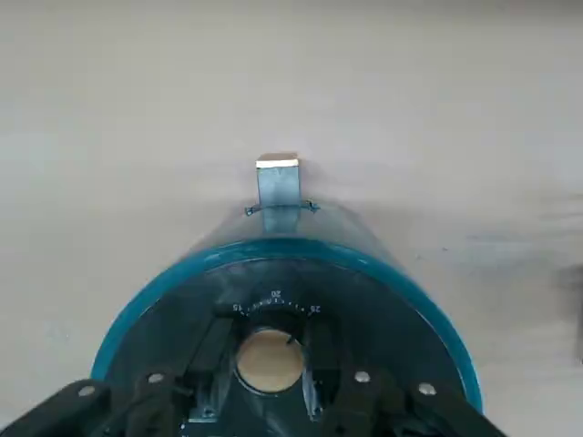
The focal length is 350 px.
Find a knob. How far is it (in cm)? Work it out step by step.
Pixel: (271, 359)
Edge pixels: (246, 338), (295, 382)
Apparent size = sqrt((295 - 246)^2 + (382 - 338)^2) = 66 px
Real size: about 3.0 cm
Distance from the camera = focal length * real size / apparent size = 350 * 3.0 / 66 = 15.9 cm
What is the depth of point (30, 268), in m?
0.45
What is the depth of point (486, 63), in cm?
40.2
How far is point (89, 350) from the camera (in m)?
0.46
